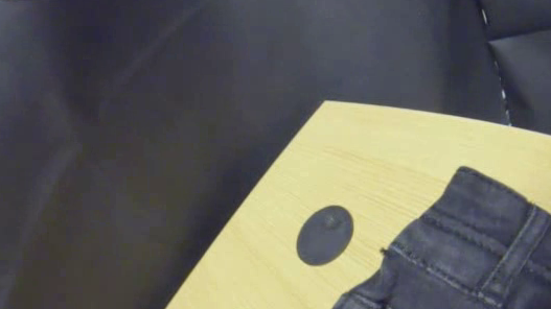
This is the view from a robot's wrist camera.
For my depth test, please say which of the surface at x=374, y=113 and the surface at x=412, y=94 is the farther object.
the surface at x=412, y=94
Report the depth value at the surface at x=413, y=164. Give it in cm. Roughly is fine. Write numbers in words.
twenty-seven centimetres
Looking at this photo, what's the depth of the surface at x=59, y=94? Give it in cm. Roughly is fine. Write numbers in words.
thirty-two centimetres
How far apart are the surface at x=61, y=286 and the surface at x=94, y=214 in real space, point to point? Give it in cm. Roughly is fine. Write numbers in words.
twelve centimetres
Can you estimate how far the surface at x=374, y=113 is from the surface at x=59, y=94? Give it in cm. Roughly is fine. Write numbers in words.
thirty-five centimetres
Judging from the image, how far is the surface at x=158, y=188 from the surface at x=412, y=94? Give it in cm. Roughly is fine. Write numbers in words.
forty-two centimetres
